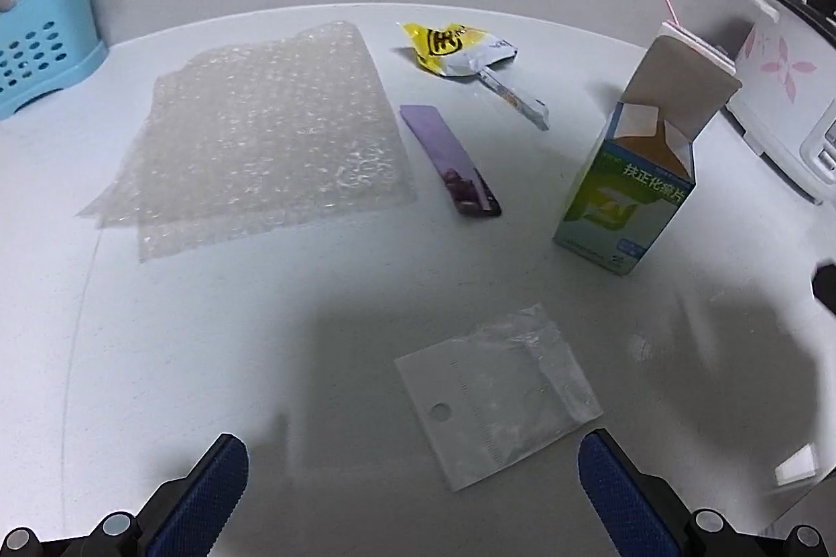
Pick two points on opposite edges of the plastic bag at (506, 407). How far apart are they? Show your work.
Actual span ≈ 6.0 cm
Opposite edges: (472, 331), (529, 456)
Span in pixels = √((529 - 472)² + (456 - 331)²) = 137 px
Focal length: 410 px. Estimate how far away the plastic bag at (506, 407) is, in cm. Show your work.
Distance from the camera = focal length · actual span / span in pixels = 410 · 6.0 / 137 = 18.0 cm
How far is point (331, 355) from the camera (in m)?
0.172
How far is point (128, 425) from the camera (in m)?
0.146
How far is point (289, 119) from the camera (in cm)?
24.1
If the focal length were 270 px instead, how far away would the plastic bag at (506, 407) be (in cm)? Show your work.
Distance from the camera = focal length · actual span / span in pixels = 270 · 6.0 / 137 = 11.8 cm
